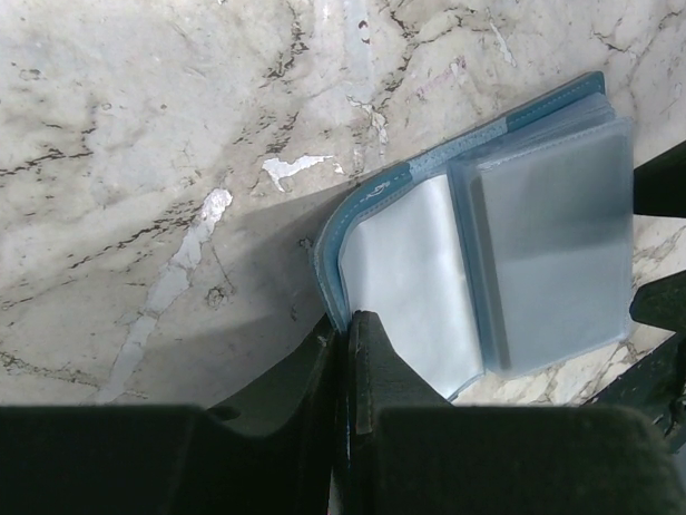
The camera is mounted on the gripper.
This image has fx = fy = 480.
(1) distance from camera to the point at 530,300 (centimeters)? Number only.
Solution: 17.3
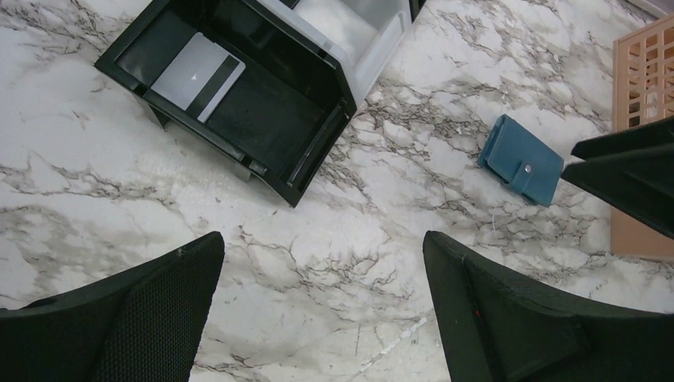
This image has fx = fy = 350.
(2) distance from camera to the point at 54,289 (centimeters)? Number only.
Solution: 28.4
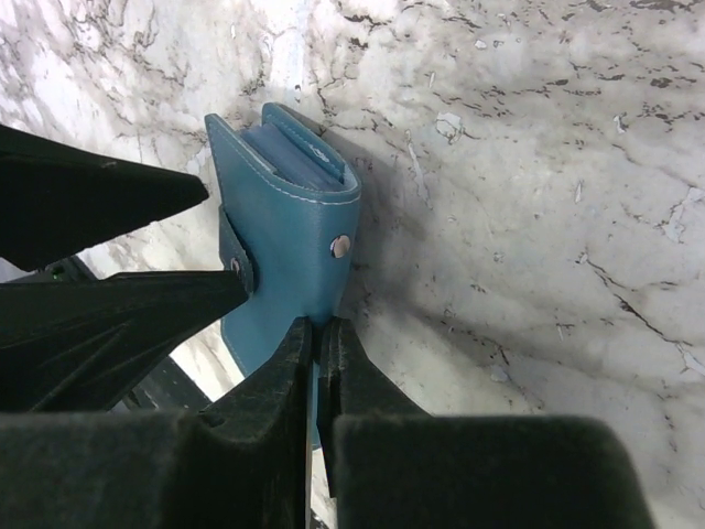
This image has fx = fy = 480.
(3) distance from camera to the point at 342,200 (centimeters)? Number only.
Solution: 12.2
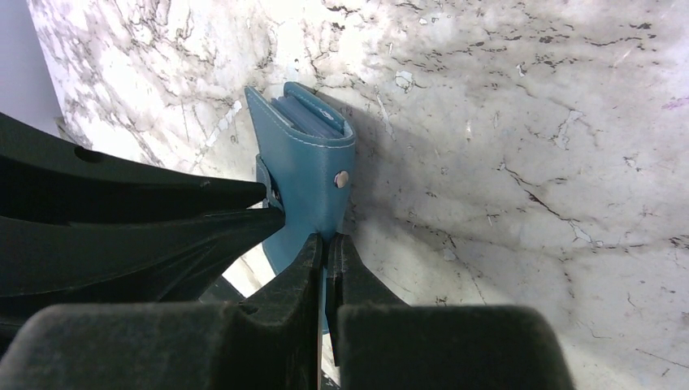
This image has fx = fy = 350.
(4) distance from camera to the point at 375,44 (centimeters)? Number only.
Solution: 13.8
